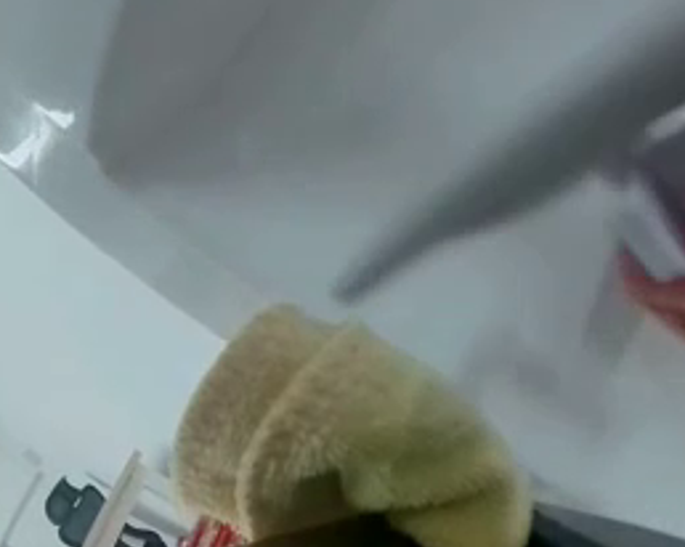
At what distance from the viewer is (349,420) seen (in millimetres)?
82

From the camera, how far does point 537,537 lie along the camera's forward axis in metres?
0.072

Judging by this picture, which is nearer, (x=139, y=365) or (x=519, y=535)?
(x=519, y=535)

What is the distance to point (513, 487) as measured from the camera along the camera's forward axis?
0.076 meters

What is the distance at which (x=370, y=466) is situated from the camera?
0.080 m

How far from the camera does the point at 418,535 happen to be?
77 millimetres

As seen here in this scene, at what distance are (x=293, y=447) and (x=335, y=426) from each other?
10 mm

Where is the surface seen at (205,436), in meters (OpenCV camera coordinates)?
(-0.034, 0.038, 0.095)

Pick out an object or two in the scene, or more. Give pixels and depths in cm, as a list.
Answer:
- yellow cloth [383, 450]: 8.0 cm

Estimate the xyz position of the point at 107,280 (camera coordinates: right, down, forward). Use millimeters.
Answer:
(-390, 6, 673)

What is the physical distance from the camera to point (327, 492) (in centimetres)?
8.6

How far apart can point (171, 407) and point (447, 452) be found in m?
0.980

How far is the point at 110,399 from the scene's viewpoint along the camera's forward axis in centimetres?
107.1

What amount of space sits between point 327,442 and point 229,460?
0.027 metres

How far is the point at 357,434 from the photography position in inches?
3.19

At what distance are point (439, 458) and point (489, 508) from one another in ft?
0.054
